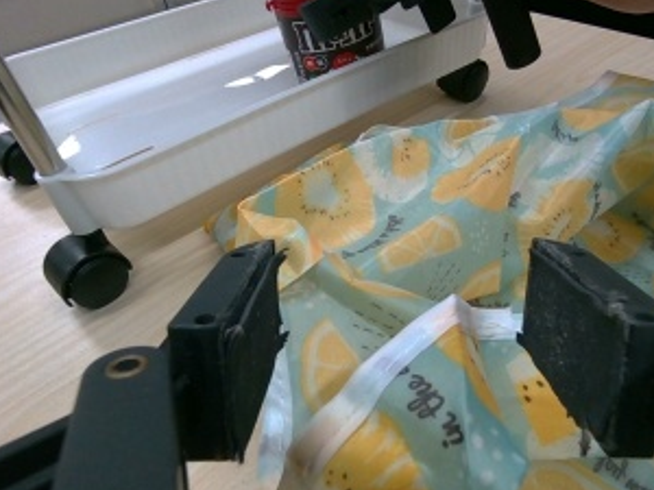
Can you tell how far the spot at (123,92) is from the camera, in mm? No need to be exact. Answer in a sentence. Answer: In camera coordinates, the spot at (123,92) has a depth of 374 mm.
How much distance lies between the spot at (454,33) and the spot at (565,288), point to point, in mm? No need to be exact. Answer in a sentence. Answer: The segment joining the spot at (454,33) and the spot at (565,288) has a length of 277 mm.
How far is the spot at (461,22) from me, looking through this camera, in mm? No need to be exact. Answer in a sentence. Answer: From the lens, the spot at (461,22) is about 307 mm away.
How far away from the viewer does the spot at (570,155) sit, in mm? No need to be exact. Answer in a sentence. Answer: The distance between the lens and the spot at (570,155) is 206 mm.
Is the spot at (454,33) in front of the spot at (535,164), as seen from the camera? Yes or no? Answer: no
